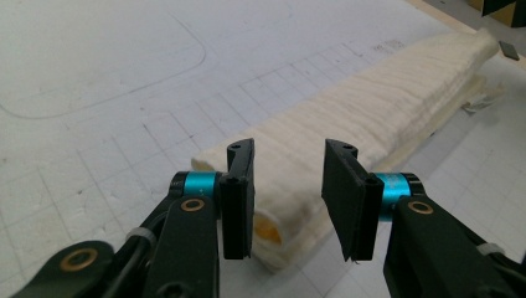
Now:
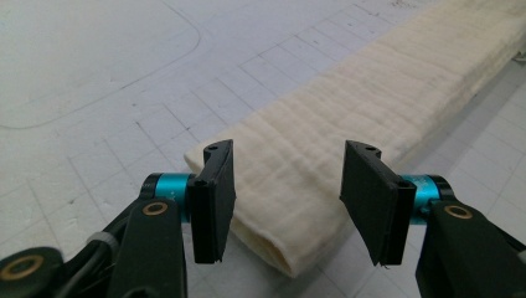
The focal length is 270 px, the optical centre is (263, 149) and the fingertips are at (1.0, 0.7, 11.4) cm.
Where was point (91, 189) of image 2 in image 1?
[99, 182]
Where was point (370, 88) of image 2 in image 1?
[347, 108]
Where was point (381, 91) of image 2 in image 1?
[356, 110]
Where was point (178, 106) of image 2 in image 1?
[182, 114]
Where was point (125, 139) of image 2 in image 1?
[133, 140]
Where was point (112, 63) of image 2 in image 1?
[122, 67]
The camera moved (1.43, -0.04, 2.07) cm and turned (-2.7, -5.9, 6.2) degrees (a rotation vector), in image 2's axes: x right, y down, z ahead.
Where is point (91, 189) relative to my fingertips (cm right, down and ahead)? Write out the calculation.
In image 1: (99, 182)
Lens distortion: small
With the camera's turn undone = (99, 182) rotated by (2.7, 5.9, -6.2) degrees = (139, 183)
Disparity in x = 139 − 91 = 48 px
Pixels from centre = 139 − 263 = -124 px
Depth = (focal length × move right − pixels from centre × move ahead) / disparity = (270 × 1.43 − (-124) × 2.07) / 48 = (386.1 − (-256.68)) / 48 = 642.78 / 48 = 13.4 cm
Right of the camera = (x − centre x) × depth / focal length = (91 − 263) × 13.4 / 270 = -8.5 cm
Down from the camera = (y − centre y) × depth / focal length = (189 − 149) × 13.4 / 270 = 2.0 cm
Offset = (right, down, depth) − fingertips = (-8.5, 2.0, 13.4) − (1.0, 0.7, 11.4) = (-9.5, 1.3, 2.0) cm
Would the fingertips close on that exact spot? no
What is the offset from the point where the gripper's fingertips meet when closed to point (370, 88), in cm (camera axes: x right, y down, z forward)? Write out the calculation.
In image 1: (347, 108)
Lens distortion: small
With the camera's turn undone = (347, 108) rotated by (2.7, 5.9, -6.2) degrees = (374, 82)
Disparity in y = 82 − 88 = -6 px, too small to triangulate
Depth ≈ 16.8 cm
Right of the camera = (x − centre x) × depth / focal length = (370 − 263) × 16.8 / 270 = 6.7 cm
Down from the camera = (y − centre y) × depth / focal length = (88 − 149) × 16.8 / 270 = -3.8 cm
Offset = (right, down, depth) − fingertips = (6.7, -3.8, 16.8) − (1.0, 0.7, 11.4) = (5.7, -4.5, 5.4) cm
Would the fingertips close on that exact spot? no
